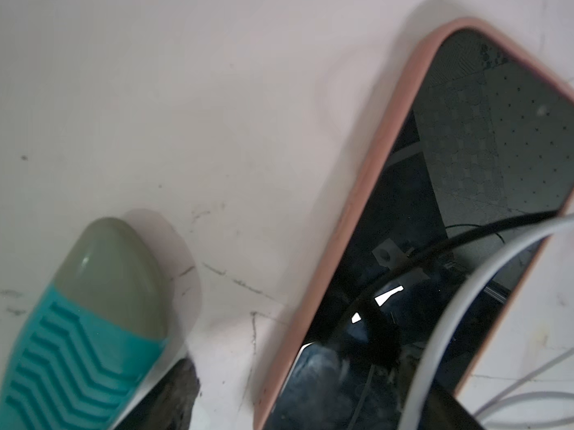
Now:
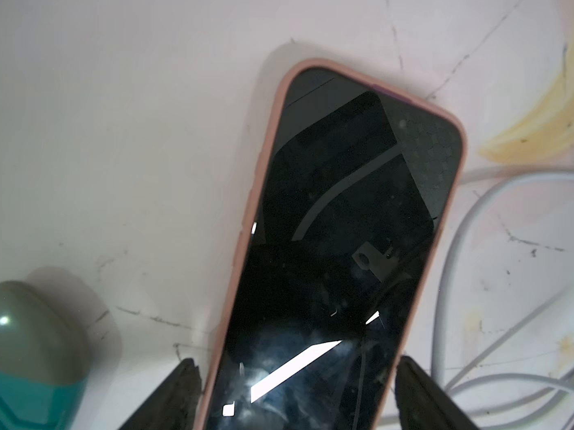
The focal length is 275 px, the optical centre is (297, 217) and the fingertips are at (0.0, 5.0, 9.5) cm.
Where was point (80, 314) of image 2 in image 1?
[165, 265]
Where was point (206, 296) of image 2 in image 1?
[291, 267]
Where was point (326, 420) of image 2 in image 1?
[392, 412]
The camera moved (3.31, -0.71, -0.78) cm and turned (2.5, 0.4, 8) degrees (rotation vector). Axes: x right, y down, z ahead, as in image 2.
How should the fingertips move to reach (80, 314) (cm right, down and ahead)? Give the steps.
In image 1: (165, 265)
Lens distortion: small
With the camera's turn undone = (165, 265) rotated by (-2.5, -0.4, -8) degrees = (170, 296)
Shift in x = 170 − 80 = 90 px
Pixels from centre = 170 − 297 = -127 px
Depth = (focal length × move right − pixels from centre × move ahead) ÷ shift = (275 × 3.31 − (-127) × (-0.78)) ÷ 90 = (910.25 − 99.06) ÷ 90 = 811.19 ÷ 90 = 9.0 cm
Right of the camera ≈ -7.1 cm
Down from the camera ≈ 3.0 cm
From the fingertips = (right, down, depth) − fingertips = (-7.1, 3.0, 9.0) − (0.0, 5.0, 9.5) = (-7.1, -2.0, -0.5) cm
Between the fingers? no
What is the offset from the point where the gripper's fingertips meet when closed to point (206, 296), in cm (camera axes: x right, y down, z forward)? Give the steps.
In image 1: (291, 267)
Lens distortion: small
With the camera's turn undone = (291, 267) rotated by (-2.5, -0.4, -8) degrees = (297, 280)
Shift in x = 297 − 206 = 91 px
Pixels from centre = 297 − 297 = 0 px
Depth = (focal length × move right − pixels from centre × move ahead) ÷ shift = (275 × 3.31 − 0 × (-0.78)) ÷ 91 = (910.25 − 0) ÷ 91 = 910.25 ÷ 91 = 10.0 cm
Right of the camera ≈ -3.3 cm
Down from the camera ≈ 2.7 cm
From the fingertips = (right, down, depth) − fingertips = (-3.3, 2.7, 10.0) − (0.0, 5.0, 9.5) = (-3.3, -2.3, 0.5) cm
Between the fingers? no
